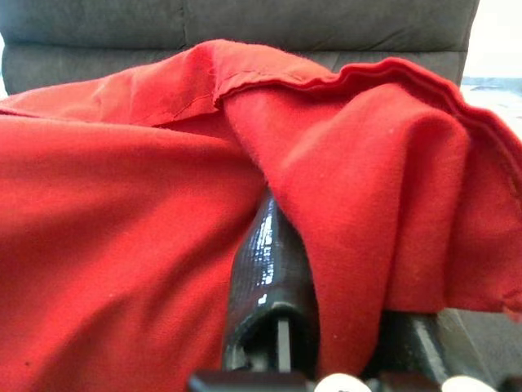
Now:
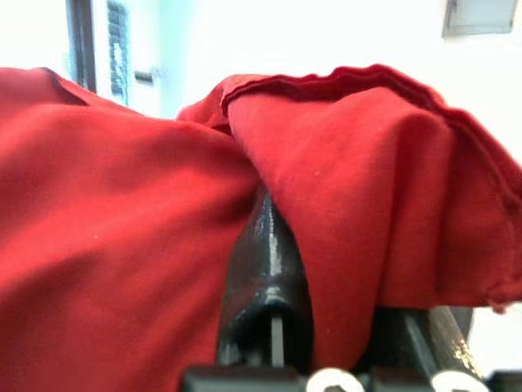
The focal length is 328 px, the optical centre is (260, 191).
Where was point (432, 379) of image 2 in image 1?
on the gripper
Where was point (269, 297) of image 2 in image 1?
moved
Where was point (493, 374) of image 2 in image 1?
on the gripper
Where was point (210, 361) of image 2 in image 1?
on the gripper
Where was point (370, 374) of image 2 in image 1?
on the gripper
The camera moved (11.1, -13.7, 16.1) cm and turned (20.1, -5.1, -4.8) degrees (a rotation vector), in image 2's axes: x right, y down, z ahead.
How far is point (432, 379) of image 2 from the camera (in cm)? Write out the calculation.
Match in image 1: it moves with the camera, so can't triangulate
Depth by eye ≈ 6.4 cm
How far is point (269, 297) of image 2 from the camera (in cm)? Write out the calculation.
Match in image 1: it moved, so can't triangulate
Depth by eye ≈ 6.8 cm
